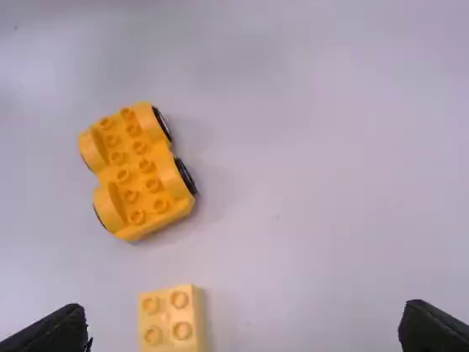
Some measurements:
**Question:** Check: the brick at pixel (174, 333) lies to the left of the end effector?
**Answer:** yes

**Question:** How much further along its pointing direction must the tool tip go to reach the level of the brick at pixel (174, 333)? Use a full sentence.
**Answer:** The remaining forward travel before the fingers are even with the brick at pixel (174, 333) is 51 millimetres.

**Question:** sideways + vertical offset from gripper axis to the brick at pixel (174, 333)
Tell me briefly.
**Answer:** Move 36 millimetres to the left and 62 millimetres down.

